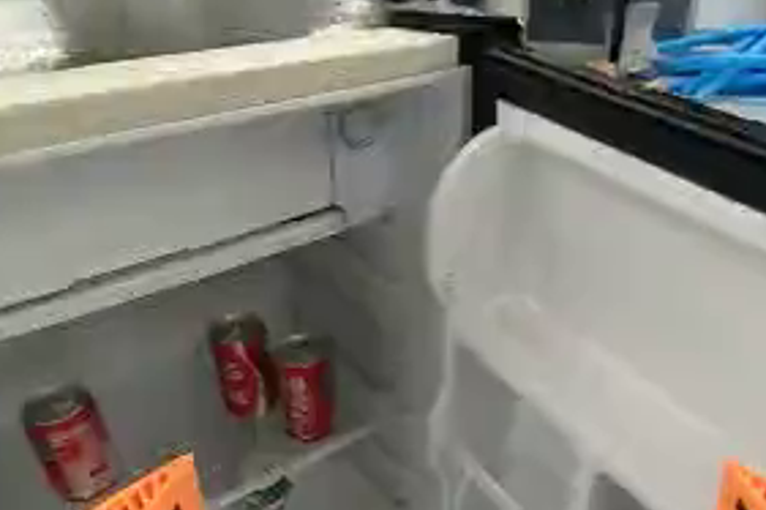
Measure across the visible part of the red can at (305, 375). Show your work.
Actual span ≈ 11.3 cm
Endpoints: (300, 335), (315, 441)
Apparent span = √((315 − 300)² + (441 − 335)²) = 107 px
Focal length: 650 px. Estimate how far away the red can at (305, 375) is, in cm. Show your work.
Distance from the camera = focal length × actual span ÷ apparent span = 650 × 11.3 ÷ 107 = 68.6 cm
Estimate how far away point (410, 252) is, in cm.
58.0
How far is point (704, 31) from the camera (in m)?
3.284
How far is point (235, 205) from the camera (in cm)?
48.5
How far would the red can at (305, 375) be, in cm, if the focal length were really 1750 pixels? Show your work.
Distance from the camera = focal length × actual span ÷ apparent span = 1750 × 11.3 ÷ 107 = 184.8 cm
